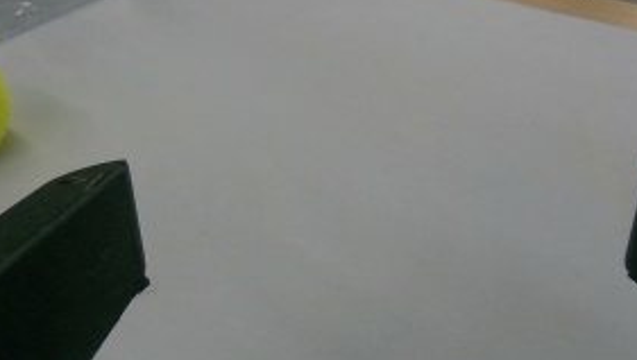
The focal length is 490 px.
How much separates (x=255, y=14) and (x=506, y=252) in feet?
0.89

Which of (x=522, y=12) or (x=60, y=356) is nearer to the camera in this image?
(x=60, y=356)

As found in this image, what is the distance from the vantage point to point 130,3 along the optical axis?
41.0cm

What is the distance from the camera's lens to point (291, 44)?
34.8 centimetres

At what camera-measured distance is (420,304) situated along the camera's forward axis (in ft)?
0.62

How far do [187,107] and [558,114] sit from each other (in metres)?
0.22

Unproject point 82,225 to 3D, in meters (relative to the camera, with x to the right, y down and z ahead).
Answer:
(-0.035, 0.007, 0.075)

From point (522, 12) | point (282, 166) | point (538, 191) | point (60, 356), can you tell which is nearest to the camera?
point (60, 356)

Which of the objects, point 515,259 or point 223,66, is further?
point 223,66

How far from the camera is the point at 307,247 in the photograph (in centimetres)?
21.5

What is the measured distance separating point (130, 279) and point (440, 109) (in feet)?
0.75

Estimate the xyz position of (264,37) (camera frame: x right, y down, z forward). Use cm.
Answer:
(-3.8, -10.2, 35.7)

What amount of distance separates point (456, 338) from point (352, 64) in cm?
20.0

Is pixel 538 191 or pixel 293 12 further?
pixel 293 12

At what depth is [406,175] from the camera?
24.4cm

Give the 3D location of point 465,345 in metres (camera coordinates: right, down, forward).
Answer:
(0.054, 0.061, 0.177)

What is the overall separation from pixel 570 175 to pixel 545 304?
0.08m

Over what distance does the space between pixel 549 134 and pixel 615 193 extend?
0.162ft

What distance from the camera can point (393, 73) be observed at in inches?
12.36

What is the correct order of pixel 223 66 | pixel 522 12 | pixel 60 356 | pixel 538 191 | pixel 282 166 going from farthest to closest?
pixel 522 12
pixel 223 66
pixel 282 166
pixel 538 191
pixel 60 356

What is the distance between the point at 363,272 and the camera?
0.668 feet

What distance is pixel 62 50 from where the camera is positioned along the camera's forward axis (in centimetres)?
35.6

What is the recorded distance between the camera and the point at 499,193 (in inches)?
9.12
